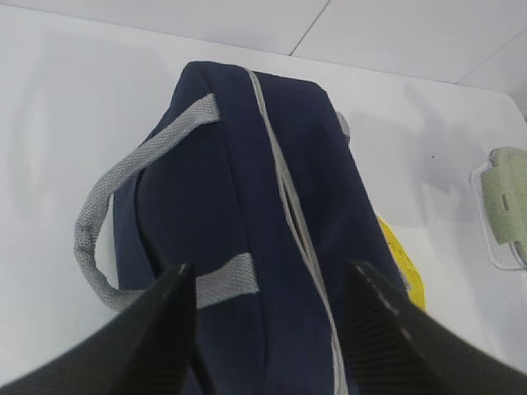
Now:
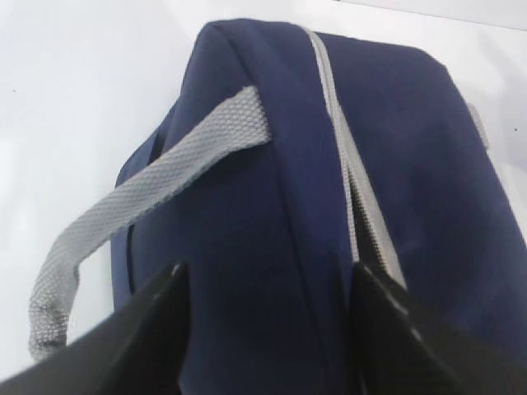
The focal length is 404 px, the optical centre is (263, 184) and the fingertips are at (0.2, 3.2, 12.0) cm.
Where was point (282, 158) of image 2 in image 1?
[228, 129]
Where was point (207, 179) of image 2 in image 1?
[186, 141]
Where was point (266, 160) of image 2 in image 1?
[218, 130]
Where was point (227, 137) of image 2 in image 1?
[197, 117]
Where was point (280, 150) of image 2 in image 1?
[227, 125]
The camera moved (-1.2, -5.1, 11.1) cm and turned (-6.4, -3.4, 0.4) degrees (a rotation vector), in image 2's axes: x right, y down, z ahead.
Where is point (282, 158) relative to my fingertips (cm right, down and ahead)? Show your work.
In image 1: (228, 129)
Lens distortion: small
Corrected for the turn = (228, 129) rotated by (6.4, 3.4, -0.4) degrees = (251, 83)
Disparity in y = 83 - 158 = -75 px
Pixels from centre = 83 - 184 = -101 px
Depth = (focal length × move down - pixels from centre × move ahead) / disparity = (404 × (-5.1) - (-101) × 11.1) / (-75) = (-2060.4 - (-1121.1)) / (-75) = -939.3 / (-75) = 12.5 cm
Right of the camera = (x - centre x) × depth / focal length = (282 - 263) × 12.5 / 404 = 0.6 cm
Down from the camera = (y - centre y) × depth / focal length = (158 - 184) × 12.5 / 404 = -0.8 cm
From the fingertips = (right, down, depth) - fingertips = (0.6, -0.8, 12.5) - (0.2, 3.2, 12.0) = (0.4, -4.0, 0.5) cm
Would the fingertips close on that exact spot? no
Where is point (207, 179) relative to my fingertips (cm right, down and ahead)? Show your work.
In image 1: (186, 141)
Lens distortion: small
Corrected for the turn = (186, 141) rotated by (6.4, 3.4, -0.4) degrees = (209, 96)
Disparity in y = 96 - 179 = -83 px
Pixels from centre = 96 - 184 = -88 px
Depth = (focal length × move down - pixels from centre × move ahead) / disparity = (404 × (-5.1) - (-88) × 11.1) / (-83) = (-2060.4 - (-976.8)) / (-83) = -1083.6 / (-83) = 13.1 cm
Right of the camera = (x - centre x) × depth / focal length = (207 - 263) × 13.1 / 404 = -1.8 cm
Down from the camera = (y - centre y) × depth / focal length = (179 - 184) × 13.1 / 404 = -0.2 cm
From the fingertips = (right, down, depth) - fingertips = (-1.8, -0.2, 13.1) - (0.2, 3.2, 12.0) = (-2.0, -3.4, 1.1) cm
Would the fingertips close on that exact spot? no
